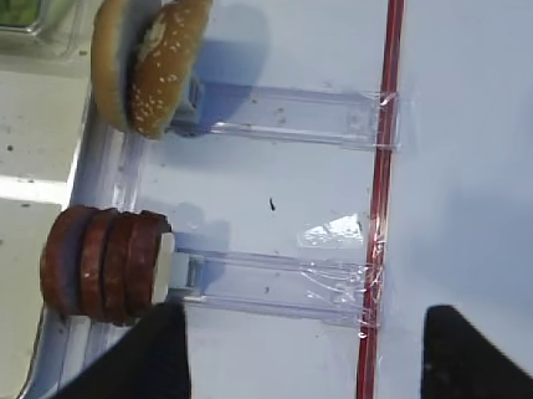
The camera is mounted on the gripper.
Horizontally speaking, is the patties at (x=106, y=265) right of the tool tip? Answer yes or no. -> No.
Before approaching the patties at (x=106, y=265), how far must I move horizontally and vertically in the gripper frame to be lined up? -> Left by 0.107 meters, then down by 0.087 meters.
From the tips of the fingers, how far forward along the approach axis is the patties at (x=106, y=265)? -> Approx. 0.190 meters.
